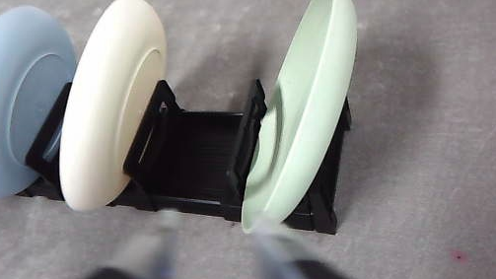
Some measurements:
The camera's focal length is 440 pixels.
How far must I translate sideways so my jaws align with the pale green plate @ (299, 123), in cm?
right: 4.9

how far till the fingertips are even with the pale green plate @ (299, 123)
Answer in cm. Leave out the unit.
12.8

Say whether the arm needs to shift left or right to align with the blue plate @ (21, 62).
left

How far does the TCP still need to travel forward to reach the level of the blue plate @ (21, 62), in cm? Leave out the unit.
28.8

